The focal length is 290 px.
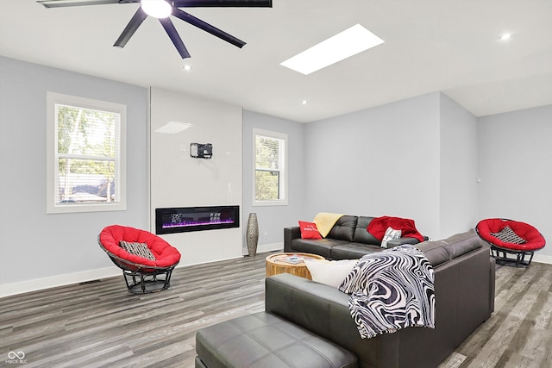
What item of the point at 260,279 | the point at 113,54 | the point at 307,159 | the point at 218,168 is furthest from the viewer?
the point at 307,159

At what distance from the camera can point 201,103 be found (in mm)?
5152

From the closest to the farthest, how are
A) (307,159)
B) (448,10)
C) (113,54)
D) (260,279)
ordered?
(448,10), (113,54), (260,279), (307,159)

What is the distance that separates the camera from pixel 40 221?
3811mm

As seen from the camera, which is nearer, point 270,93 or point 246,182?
point 270,93

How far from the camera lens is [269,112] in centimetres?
613

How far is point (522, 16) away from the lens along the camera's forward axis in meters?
2.66

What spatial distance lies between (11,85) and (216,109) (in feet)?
9.28

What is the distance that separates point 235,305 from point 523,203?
5.77 metres

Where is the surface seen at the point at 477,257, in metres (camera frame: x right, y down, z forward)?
(1.76, 0.64, 2.51)

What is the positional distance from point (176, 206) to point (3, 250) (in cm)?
218

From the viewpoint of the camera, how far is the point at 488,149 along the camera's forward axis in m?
6.03

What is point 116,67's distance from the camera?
3.88m

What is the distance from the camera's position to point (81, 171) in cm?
418

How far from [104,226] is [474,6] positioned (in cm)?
513

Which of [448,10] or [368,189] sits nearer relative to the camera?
[448,10]

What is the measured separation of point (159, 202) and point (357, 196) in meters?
3.74

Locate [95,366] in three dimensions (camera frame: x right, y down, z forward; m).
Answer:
(-1.33, 1.34, 2.11)

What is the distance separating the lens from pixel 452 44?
3188 mm

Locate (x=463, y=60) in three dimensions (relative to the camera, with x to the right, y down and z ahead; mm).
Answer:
(2331, -1533, 3578)

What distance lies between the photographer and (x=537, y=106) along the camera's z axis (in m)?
5.39

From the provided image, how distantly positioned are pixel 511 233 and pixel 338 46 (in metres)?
4.64
